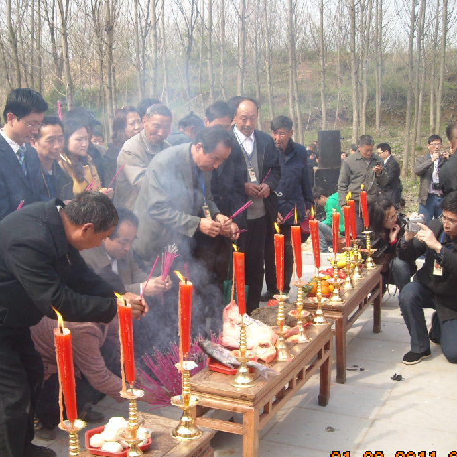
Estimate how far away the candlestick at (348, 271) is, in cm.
478.8
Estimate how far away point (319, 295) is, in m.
3.846
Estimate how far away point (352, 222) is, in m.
5.005
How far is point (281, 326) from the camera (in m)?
3.281
